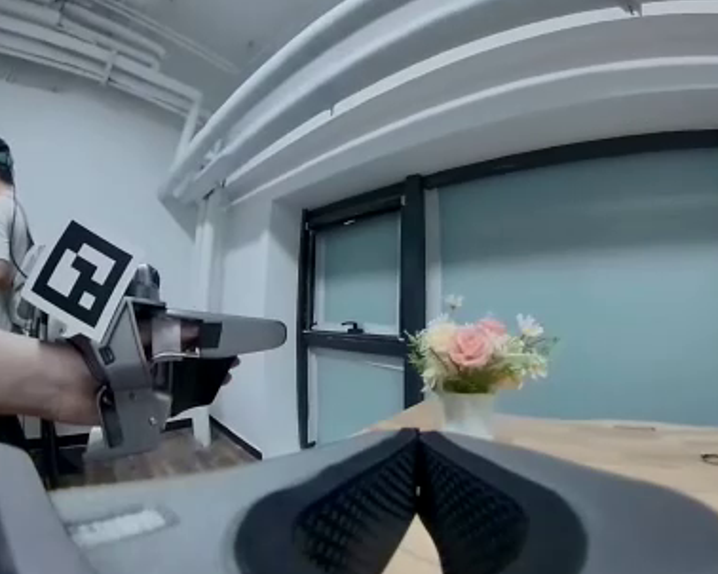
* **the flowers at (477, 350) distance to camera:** 27 cm
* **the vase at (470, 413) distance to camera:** 32 cm
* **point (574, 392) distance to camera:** 95 cm
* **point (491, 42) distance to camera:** 83 cm
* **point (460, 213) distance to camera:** 138 cm
